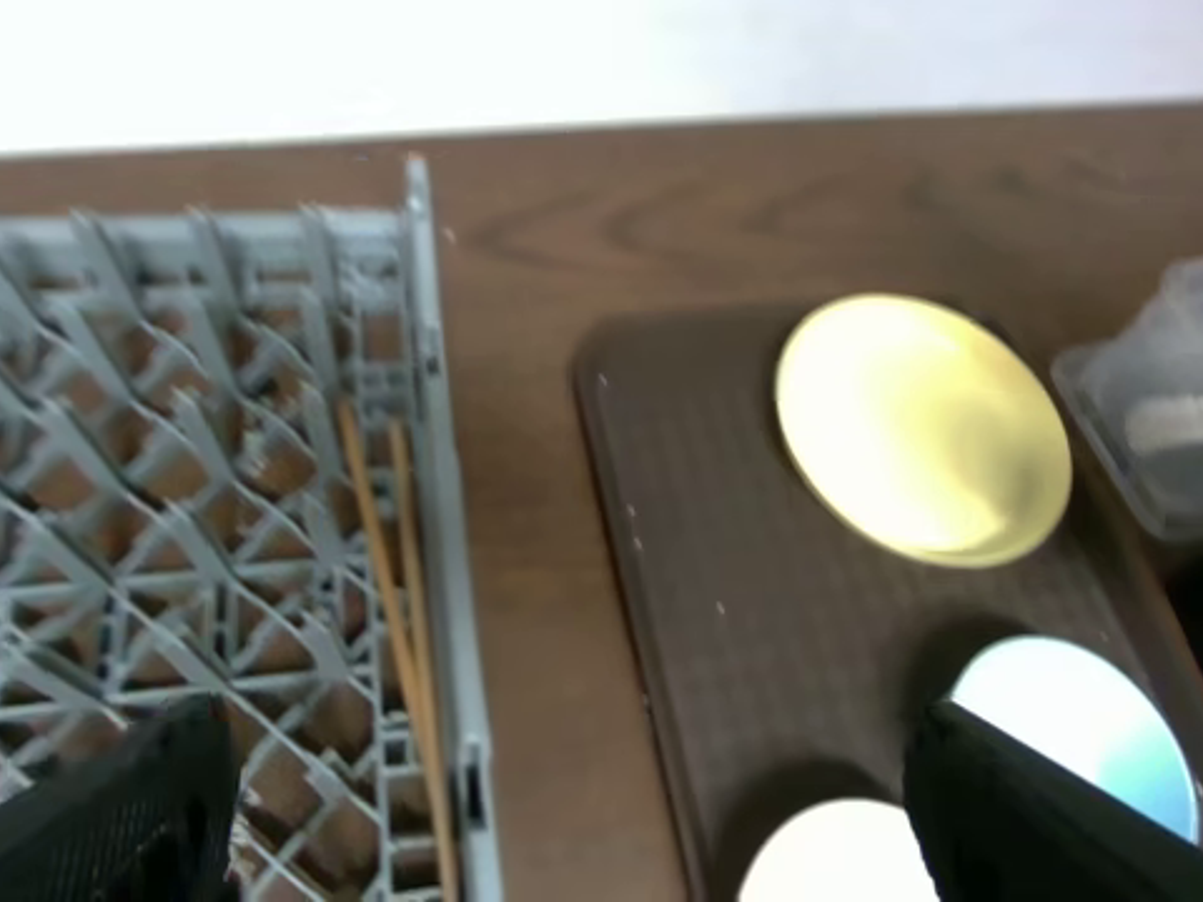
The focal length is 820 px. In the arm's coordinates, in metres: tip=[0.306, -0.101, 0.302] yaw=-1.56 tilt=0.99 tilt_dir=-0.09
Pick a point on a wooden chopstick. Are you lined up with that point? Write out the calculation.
Wooden chopstick: at (399, 434)
Going straight down, the gripper lands at: (473, 855)
Offset right in the image ≈ -0.051 m
Offset up in the image ≈ 0.211 m
Image right, in the arm's axes = (cos(yaw), sin(yaw)) = (cos(-1.56), sin(-1.56)) = (0.011, -1.000)
Image up, in the arm's axes = (-sin(yaw), cos(yaw)) = (1.000, 0.011)
Move = offset right × image right + offset up × image up = -0.051 × (0.011, -1.000) + 0.211 × (1.000, 0.011) = (0.210, 0.053) m
New position = tip + move = (0.306, -0.101) + (0.210, 0.053) = (0.516, -0.048) m
Length of the move = √(0.210² + 0.053²) = 0.217 m
Lined up (within 0.02 m)? 0.217 ≥ 0.02, so no
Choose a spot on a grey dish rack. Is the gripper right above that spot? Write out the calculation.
Grey dish rack: at (71, 552)
Going straight down, the gripper lands at: (473, 855)
Offset right in the image ≈ -0.194 m
Offset up in the image ≈ 0.128 m
Image right, in the arm's axes = (cos(yaw), sin(yaw)) = (cos(-1.56), sin(-1.56)) = (0.011, -1.000)
Image up, in the arm's axes = (-sin(yaw), cos(yaw)) = (1.000, 0.011)
Move = offset right × image right + offset up × image up = -0.194 × (0.011, -1.000) + 0.128 × (1.000, 0.011) = (0.126, 0.195) m
New position = tip + move = (0.306, -0.101) + (0.126, 0.195) = (0.432, 0.094) m
Length of the move = √(0.126² + 0.195²) = 0.232 m
Lined up (within 0.02 m)? 0.232 ≥ 0.02, so no
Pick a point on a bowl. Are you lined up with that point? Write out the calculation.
Bowl: at (1038, 687)
Going straight down, the gripper lands at: (473, 855)
Offset right in the image ≈ 0.281 m
Offset up in the image ≈ 0.085 m
Image right, in the arm's axes = (cos(yaw), sin(yaw)) = (cos(-1.56), sin(-1.56)) = (0.011, -1.000)
Image up, in the arm's axes = (-sin(yaw), cos(yaw)) = (1.000, 0.011)
Move = offset right × image right + offset up × image up = 0.281 × (0.011, -1.000) + 0.085 × (1.000, 0.011) = (0.088, -0.280) m
New position = tip + move = (0.306, -0.101) + (0.088, -0.280) = (0.394, -0.381) m
Length of the move = √(0.088² + (-0.280)²) = 0.294 m
Lined up (within 0.02 m)? 0.294 ≥ 0.02, so no
